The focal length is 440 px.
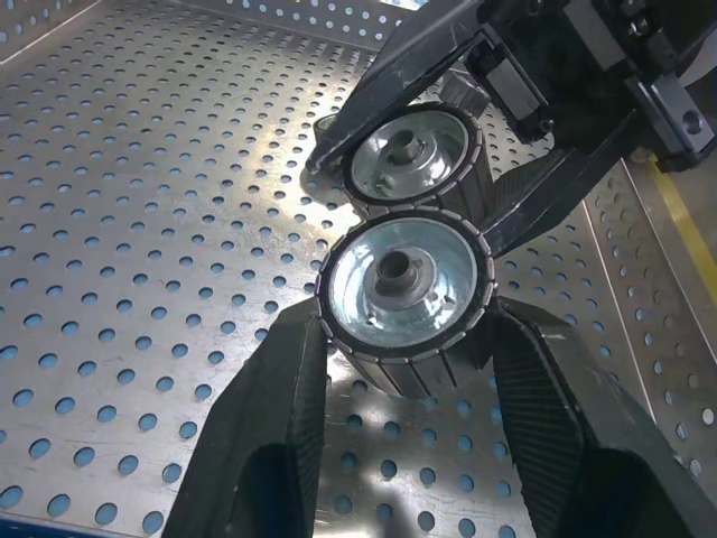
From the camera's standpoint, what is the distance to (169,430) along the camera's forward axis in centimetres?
15.3

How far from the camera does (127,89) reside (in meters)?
0.29

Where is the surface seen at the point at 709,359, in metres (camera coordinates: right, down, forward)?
(0.153, 0.038, 0.189)

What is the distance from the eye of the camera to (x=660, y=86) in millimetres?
111

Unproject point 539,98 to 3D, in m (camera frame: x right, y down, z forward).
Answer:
(0.053, -0.050, 0.127)

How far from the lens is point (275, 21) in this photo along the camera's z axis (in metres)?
0.39

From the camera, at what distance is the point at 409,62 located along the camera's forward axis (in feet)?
0.37

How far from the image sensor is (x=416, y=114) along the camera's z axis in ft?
0.39

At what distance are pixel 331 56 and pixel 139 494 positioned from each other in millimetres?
345

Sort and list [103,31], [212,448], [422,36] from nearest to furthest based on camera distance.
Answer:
[212,448], [422,36], [103,31]

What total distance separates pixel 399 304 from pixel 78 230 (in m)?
0.18

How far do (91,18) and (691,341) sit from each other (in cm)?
45.4

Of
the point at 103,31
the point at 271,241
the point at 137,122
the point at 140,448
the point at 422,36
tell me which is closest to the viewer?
the point at 422,36

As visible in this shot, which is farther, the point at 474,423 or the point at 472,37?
the point at 474,423

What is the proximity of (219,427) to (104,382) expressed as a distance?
11.8 centimetres

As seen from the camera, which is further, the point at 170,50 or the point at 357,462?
the point at 170,50

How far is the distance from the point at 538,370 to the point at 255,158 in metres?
0.22

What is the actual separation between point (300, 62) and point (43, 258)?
0.25m

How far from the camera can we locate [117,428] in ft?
0.49

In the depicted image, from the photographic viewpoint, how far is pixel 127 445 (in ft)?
0.48

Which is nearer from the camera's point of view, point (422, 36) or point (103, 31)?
point (422, 36)

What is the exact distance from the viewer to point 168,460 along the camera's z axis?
0.15 meters

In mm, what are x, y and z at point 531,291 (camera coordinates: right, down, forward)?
(90, 11, 226)
